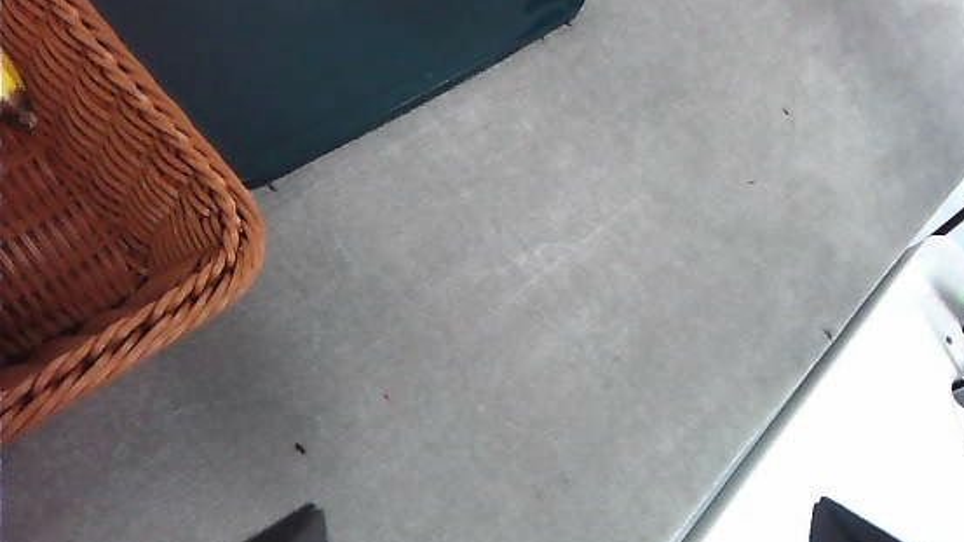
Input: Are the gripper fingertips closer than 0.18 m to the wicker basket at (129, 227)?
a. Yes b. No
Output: b
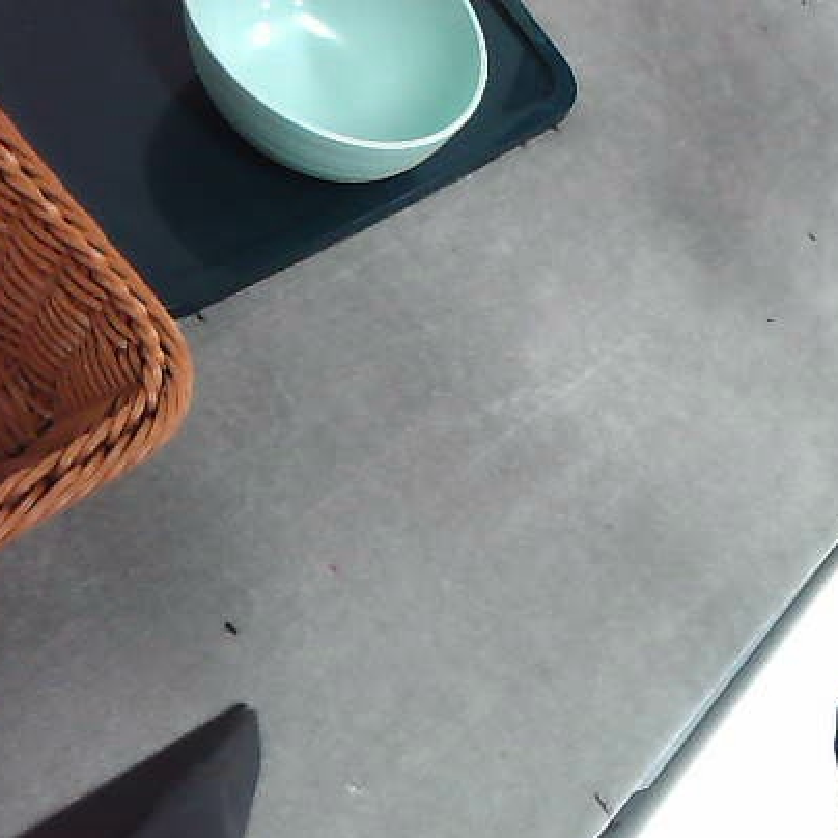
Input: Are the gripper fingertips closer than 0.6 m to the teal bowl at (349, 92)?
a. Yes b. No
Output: a
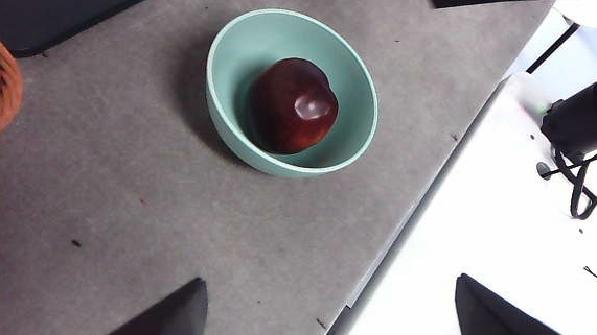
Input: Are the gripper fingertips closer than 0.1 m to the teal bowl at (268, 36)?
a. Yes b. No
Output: b
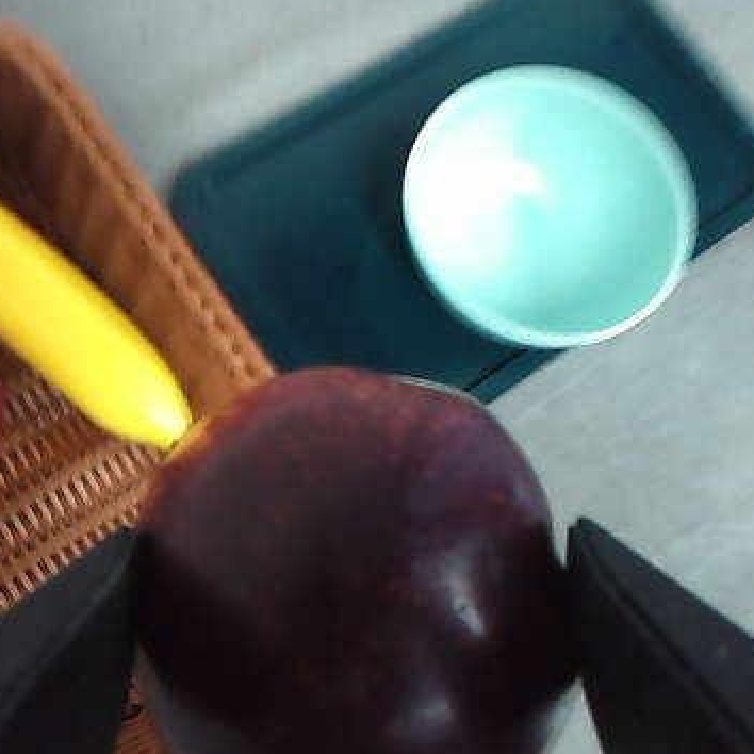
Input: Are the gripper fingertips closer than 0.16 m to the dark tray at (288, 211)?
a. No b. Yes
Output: a
